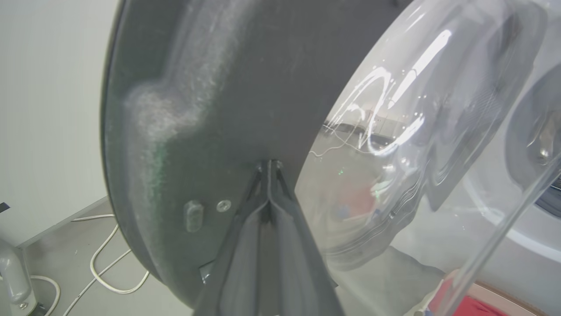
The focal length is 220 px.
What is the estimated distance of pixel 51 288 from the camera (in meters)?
0.539

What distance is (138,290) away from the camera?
1.826ft

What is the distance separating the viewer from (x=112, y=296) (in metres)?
0.539

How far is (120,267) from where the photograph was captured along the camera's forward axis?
601 mm

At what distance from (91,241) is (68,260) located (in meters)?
0.073

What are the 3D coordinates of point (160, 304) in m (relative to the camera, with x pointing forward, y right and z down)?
(0.530, -0.299, 0.387)

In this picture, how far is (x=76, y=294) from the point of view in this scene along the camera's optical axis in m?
0.530

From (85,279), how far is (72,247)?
147 mm

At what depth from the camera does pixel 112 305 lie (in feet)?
1.713

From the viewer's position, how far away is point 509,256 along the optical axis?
406 mm

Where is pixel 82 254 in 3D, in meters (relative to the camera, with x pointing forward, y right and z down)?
(0.620, -0.588, 0.309)

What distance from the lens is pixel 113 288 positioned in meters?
0.554

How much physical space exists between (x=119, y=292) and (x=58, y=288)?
0.565 ft

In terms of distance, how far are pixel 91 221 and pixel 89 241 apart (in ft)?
0.302

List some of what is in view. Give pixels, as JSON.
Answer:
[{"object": "glass bowl", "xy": [417, 131]}, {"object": "door", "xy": [211, 87]}]
